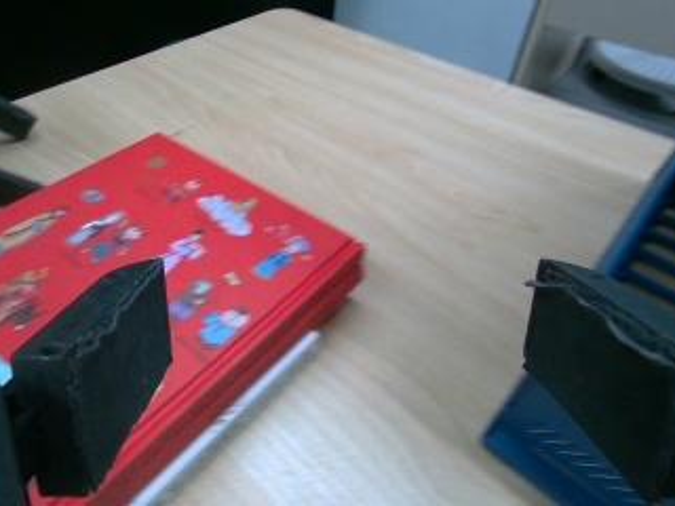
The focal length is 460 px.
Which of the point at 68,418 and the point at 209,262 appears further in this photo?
the point at 209,262

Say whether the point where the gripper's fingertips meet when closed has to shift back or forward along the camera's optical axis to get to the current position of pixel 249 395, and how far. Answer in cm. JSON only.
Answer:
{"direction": "forward", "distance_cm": 8.4}

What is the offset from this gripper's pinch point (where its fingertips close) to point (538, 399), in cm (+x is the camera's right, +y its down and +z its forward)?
(7.6, 5.0, 7.0)

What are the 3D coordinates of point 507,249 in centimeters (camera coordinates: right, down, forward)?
(10.5, -0.2, 29.3)

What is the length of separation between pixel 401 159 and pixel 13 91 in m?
1.38

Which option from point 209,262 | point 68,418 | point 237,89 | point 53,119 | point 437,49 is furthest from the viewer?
point 437,49

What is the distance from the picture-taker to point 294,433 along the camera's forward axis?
20.2 centimetres

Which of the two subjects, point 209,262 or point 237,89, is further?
point 237,89

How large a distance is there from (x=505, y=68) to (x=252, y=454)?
1.53 m

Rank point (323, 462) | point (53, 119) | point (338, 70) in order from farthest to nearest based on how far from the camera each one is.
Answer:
1. point (338, 70)
2. point (53, 119)
3. point (323, 462)

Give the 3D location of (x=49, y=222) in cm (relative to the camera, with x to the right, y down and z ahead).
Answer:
(-15.5, -1.7, 23.6)

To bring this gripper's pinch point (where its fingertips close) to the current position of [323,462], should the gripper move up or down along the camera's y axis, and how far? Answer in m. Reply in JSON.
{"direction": "down", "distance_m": 0.083}

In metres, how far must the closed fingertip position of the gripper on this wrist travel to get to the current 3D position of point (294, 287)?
0.10

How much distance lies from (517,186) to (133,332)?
0.32 m

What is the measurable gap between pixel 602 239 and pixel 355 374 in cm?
19.3

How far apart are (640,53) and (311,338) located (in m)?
2.02

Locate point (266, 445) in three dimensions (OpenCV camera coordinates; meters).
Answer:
(-0.031, 0.084, 0.197)

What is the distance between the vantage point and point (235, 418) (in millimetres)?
191

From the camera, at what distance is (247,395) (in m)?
0.20

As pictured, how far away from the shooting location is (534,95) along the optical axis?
1.447 feet

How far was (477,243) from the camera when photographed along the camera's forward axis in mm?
295

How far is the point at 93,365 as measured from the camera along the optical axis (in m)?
0.06

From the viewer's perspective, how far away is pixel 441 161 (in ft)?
1.17

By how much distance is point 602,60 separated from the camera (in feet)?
5.61

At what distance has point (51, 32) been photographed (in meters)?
1.25

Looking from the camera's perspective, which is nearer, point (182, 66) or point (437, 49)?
point (182, 66)

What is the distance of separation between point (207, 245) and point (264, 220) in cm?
3.4
